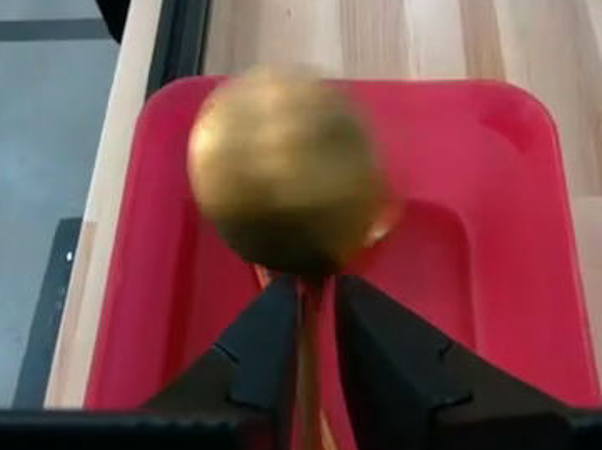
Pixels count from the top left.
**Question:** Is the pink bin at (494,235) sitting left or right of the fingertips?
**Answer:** right

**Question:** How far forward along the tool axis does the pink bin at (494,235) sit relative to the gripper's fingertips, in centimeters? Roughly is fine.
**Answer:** 8

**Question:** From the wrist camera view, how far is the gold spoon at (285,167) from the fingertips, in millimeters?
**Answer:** 30

